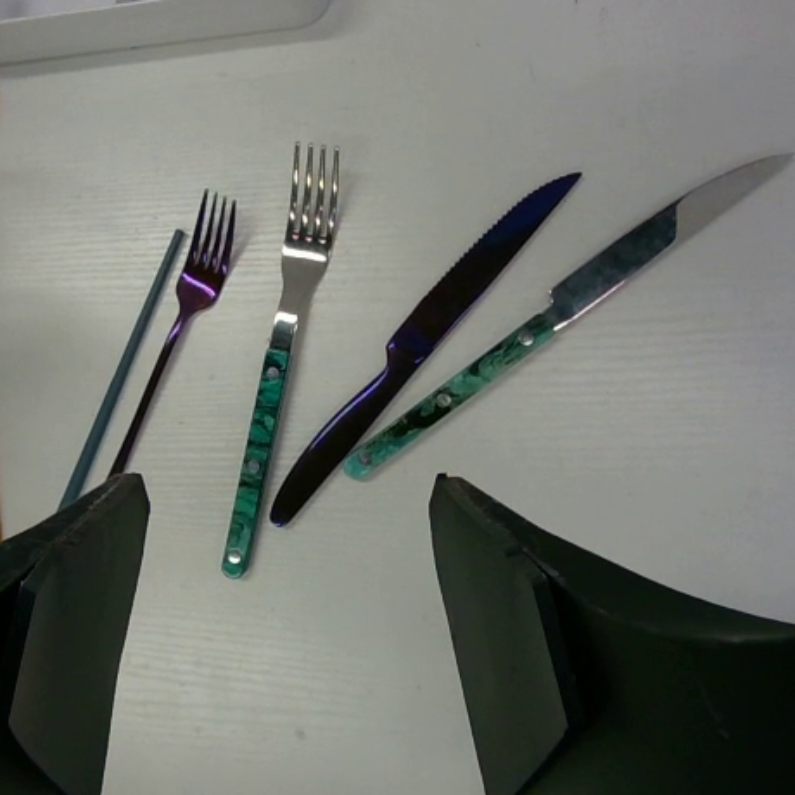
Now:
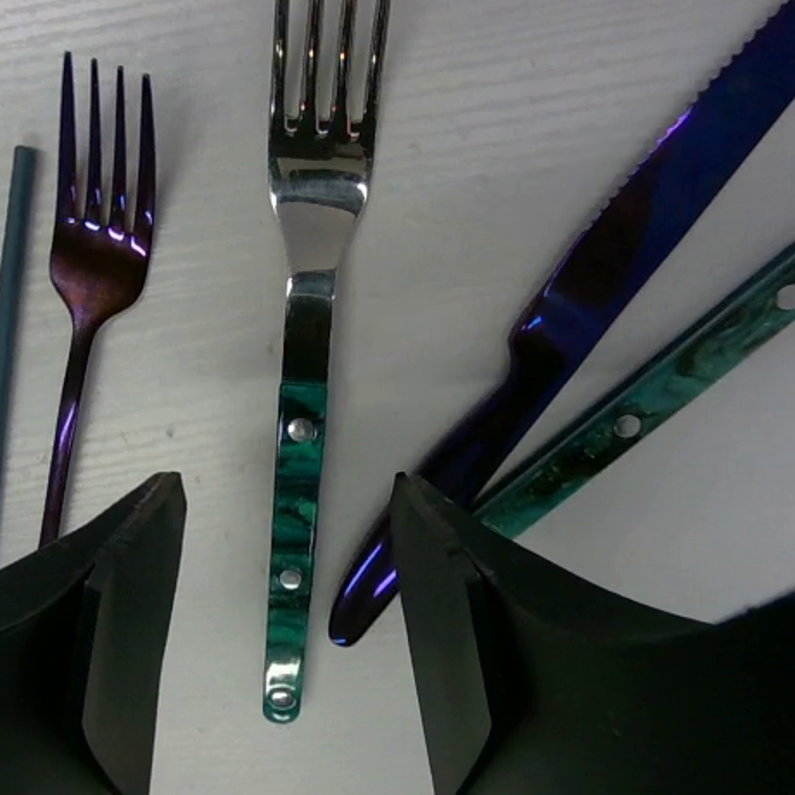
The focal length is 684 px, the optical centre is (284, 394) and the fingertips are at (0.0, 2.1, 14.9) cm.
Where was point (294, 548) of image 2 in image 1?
[259, 446]
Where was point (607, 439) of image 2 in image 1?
[432, 407]
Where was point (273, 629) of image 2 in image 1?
[238, 502]
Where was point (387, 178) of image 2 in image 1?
[335, 264]
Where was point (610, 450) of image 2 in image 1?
[435, 413]
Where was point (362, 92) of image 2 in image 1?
[327, 225]
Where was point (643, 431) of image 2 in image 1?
[453, 404]
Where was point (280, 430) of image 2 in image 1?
[262, 375]
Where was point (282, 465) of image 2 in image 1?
[260, 394]
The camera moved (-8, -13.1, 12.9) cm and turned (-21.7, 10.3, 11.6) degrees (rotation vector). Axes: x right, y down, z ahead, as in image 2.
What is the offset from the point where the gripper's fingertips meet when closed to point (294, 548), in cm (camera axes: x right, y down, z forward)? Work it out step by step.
Same point in image 1: (259, 446)
Lens distortion: small
Corrected for the turn = (259, 446) rotated by (21.7, -10.3, -11.6) degrees = (113, 197)
Parallax in y = 197 − 548 = -351 px
Pixels from centre = 197 − 394 = -197 px
Depth = (focal length × move down − pixels from centre × move ahead) ÷ parallax = (684 × (-13.1) − (-197) × 12.9) ÷ (-351) = (-8960.4 − (-2541.3)) ÷ (-351) = -6419.1 ÷ (-351) = 18.3 cm
Right of the camera = (x − centre x) × depth ÷ focal length = (294 − 284) × 18.3 ÷ 684 = 0.3 cm
Down from the camera = (y − centre y) × depth ÷ focal length = (548 − 394) × 18.3 ÷ 684 = 4.1 cm
From the fingertips = (right, down, depth) − fingertips = (0.3, 4.1, 18.3) − (0.0, 2.1, 14.9) = (0.3, 2.0, 3.4) cm
Between the fingers? no
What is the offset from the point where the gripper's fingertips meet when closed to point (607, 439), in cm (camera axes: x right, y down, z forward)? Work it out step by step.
Same point in image 1: (432, 407)
Lens distortion: small
Corrected for the turn = (432, 407) rotated by (21.7, -10.3, -11.6) degrees = (284, 121)
Parallax in x = 284 − 607 = -323 px
Pixels from centre = 284 − 284 = 0 px
Depth = (focal length × move right − pixels from centre × move ahead) ÷ parallax = (684 × (-8) − 0 × 12.9) ÷ (-323) = (-5472 − 0) ÷ (-323) = -5472 ÷ (-323) = 16.9 cm
Right of the camera = (x − centre x) × depth ÷ focal length = (607 − 284) × 16.9 ÷ 684 = 8.0 cm
Down from the camera = (y − centre y) × depth ÷ focal length = (439 − 394) × 16.9 ÷ 684 = 1.1 cm
From the fingertips = (right, down, depth) − fingertips = (8.0, 1.1, 16.9) − (0.0, 2.1, 14.9) = (8.0, -1.0, 2.0) cm
Between the fingers? no
